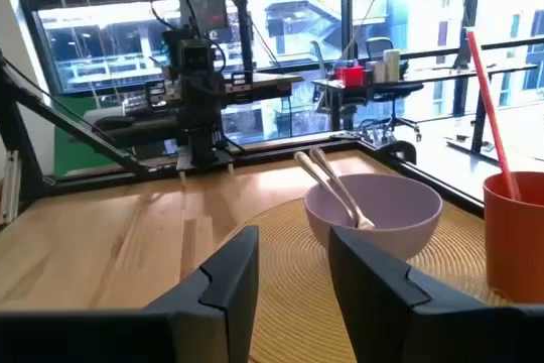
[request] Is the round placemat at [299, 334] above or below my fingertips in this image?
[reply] below
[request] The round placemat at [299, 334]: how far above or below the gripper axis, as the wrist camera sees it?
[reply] down by 171mm
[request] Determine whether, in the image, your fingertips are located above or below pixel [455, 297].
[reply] above
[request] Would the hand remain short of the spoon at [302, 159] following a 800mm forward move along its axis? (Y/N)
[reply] N
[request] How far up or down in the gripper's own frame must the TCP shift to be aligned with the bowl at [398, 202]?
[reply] down by 111mm
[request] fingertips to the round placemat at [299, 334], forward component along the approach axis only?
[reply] 127mm
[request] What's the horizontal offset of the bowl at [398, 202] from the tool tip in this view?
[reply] right by 153mm
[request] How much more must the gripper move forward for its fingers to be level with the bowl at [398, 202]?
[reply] 279mm
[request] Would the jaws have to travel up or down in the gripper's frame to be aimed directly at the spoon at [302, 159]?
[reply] down
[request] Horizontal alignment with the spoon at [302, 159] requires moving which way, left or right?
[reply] right
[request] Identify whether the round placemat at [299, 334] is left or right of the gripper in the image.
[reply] right
